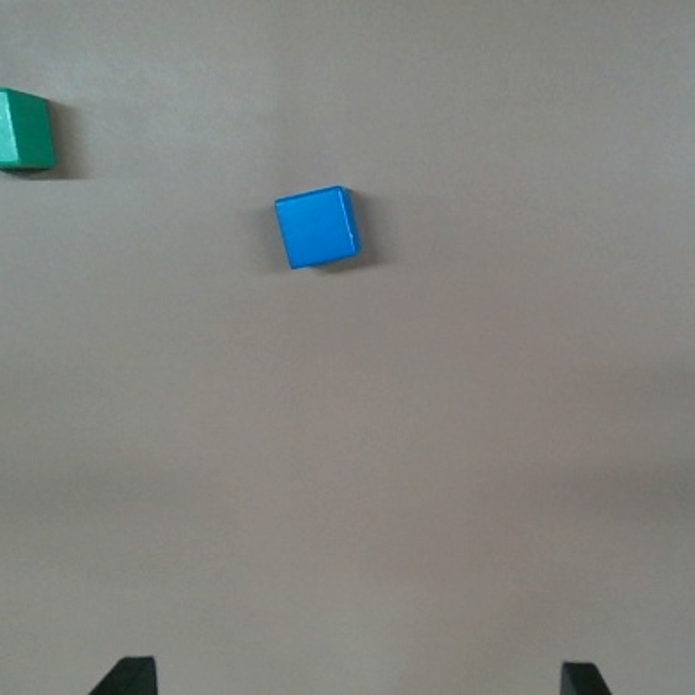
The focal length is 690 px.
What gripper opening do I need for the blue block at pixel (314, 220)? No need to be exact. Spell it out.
fifty-three millimetres
